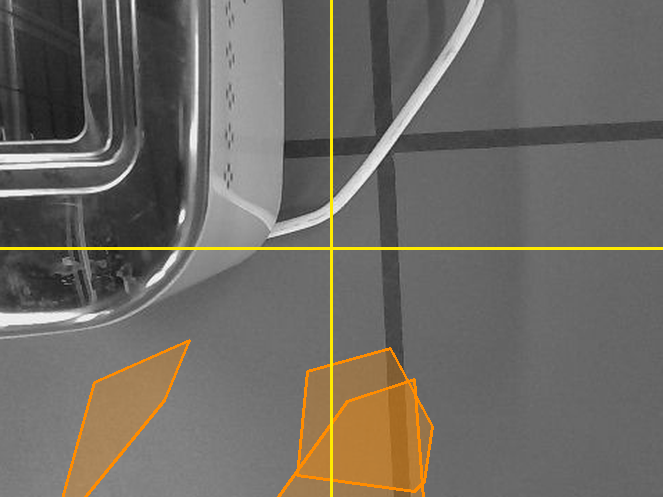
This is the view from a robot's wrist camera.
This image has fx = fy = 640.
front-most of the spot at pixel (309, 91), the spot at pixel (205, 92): The spot at pixel (205, 92).
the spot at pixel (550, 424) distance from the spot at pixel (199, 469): 0.21 metres.
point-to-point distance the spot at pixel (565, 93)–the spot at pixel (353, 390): 0.20 metres.
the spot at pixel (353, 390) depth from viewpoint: 0.37 metres.
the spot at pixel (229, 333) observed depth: 0.37 metres.
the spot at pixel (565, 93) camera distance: 0.35 metres.
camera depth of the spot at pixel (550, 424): 0.36 metres.
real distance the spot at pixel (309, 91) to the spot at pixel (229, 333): 0.14 metres.
